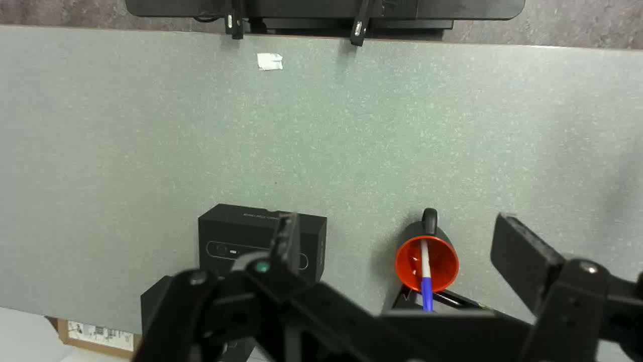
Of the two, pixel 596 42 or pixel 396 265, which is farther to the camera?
pixel 596 42

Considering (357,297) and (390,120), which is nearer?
(390,120)

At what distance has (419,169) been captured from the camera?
583 millimetres

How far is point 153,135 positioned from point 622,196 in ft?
2.47

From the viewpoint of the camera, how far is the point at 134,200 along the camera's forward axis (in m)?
0.71

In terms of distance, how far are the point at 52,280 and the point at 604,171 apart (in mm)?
1054

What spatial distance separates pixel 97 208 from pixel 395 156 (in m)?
0.58

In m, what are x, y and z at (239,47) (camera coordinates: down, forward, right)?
(-0.217, 0.590, -0.134)

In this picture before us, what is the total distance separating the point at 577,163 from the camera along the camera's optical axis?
53.4 centimetres

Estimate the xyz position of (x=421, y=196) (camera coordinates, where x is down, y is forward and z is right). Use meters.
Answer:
(0.022, 0.593, 0.159)

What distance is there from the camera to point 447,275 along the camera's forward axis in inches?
21.34

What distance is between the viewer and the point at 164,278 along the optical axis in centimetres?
73.4

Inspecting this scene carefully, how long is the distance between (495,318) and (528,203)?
53.8 cm

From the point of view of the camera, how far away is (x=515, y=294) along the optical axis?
0.60m

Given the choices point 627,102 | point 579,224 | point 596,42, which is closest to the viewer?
point 627,102

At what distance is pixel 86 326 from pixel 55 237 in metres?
0.21

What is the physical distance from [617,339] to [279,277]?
0.11m

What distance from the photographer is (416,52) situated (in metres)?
0.54

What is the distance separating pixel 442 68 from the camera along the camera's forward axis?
0.54 metres

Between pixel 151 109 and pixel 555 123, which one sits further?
pixel 151 109

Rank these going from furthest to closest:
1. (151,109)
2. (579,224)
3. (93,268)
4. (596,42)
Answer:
(596,42)
(93,268)
(151,109)
(579,224)

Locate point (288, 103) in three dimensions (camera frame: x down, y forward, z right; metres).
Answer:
(-0.129, 0.599, -0.057)

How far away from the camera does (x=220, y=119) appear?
629 millimetres
